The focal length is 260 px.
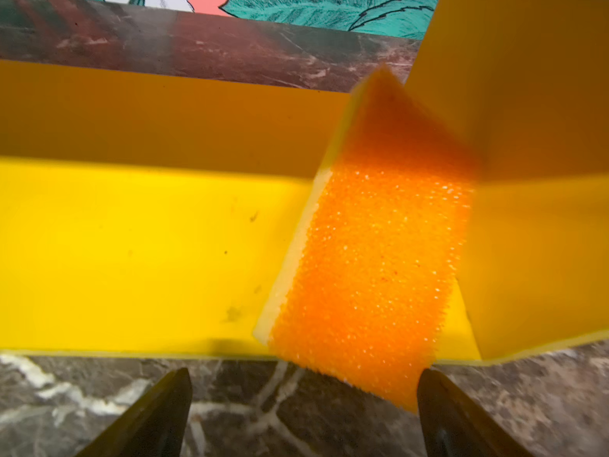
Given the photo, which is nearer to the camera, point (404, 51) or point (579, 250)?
point (579, 250)

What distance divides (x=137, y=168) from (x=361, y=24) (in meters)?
0.349

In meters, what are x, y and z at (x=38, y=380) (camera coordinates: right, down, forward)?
(-0.117, 0.062, 0.111)

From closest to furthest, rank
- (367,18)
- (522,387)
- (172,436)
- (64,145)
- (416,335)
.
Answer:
(172,436)
(416,335)
(522,387)
(64,145)
(367,18)

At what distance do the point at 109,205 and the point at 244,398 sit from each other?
0.401 ft

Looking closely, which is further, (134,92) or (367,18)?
(367,18)

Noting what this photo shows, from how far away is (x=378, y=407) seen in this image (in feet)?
0.386

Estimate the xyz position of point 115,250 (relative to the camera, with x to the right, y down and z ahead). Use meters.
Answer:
(-0.098, 0.011, 0.134)

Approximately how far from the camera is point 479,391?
0.125 m

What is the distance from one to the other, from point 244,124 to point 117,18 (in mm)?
242

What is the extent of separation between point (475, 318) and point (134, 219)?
0.185 m

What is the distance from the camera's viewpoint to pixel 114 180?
0.156 meters

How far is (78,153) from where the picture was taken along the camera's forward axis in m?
0.164

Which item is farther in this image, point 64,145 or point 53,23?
point 53,23

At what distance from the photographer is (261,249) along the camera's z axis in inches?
5.56

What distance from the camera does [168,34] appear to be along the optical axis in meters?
0.285

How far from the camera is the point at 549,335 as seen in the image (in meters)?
0.093

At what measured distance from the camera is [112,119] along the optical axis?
0.603 ft

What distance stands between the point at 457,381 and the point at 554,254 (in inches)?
2.83

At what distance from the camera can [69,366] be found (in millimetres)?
115

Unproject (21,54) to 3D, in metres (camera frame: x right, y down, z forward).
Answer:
(-0.255, -0.147, 0.238)

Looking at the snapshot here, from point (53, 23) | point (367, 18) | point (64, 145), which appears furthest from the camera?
point (367, 18)

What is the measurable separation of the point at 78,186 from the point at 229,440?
0.153m
